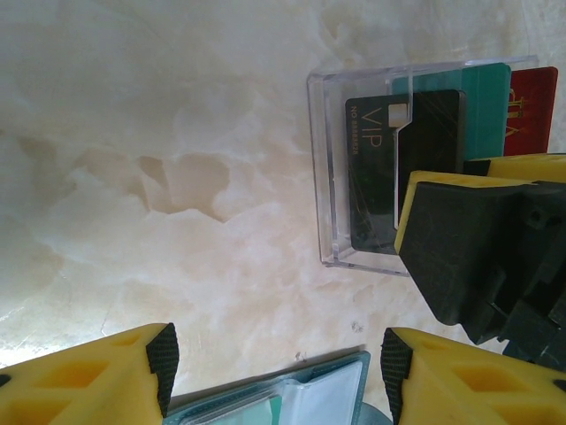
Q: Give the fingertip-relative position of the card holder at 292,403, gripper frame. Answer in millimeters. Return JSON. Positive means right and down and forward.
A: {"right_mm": 7, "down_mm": 111, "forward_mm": 61}
